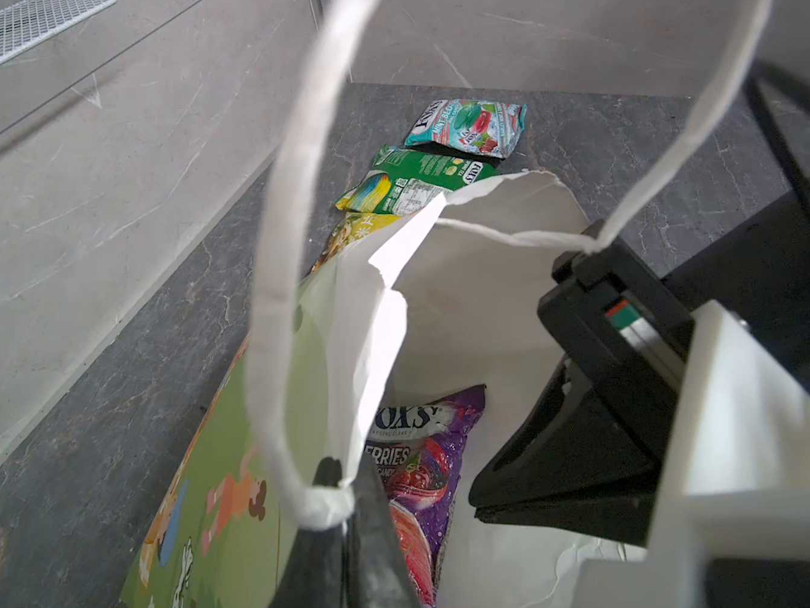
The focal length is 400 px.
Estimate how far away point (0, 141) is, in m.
0.392
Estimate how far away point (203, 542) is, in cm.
17.6
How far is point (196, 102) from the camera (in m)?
0.572
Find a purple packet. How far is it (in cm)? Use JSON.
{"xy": [417, 437], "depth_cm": 29.1}
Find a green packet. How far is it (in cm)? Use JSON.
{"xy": [409, 176], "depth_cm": 51.6}
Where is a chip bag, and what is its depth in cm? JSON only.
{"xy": [474, 126], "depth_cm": 55.2}
